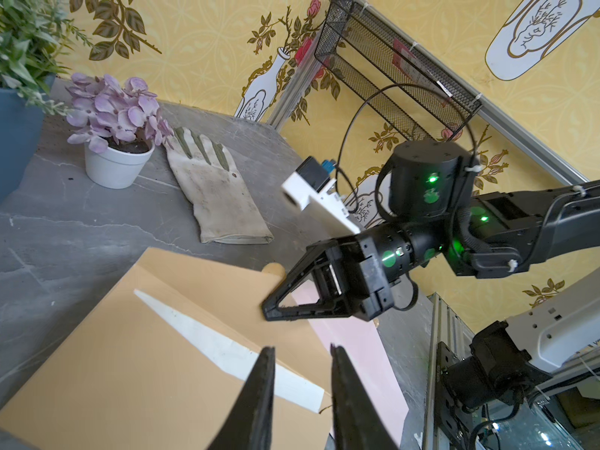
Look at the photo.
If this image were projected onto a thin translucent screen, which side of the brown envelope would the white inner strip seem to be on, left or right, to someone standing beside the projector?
Right.

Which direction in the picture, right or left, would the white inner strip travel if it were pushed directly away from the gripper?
Left.

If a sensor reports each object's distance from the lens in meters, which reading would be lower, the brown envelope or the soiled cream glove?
The brown envelope.

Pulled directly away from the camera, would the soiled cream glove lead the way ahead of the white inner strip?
Yes.

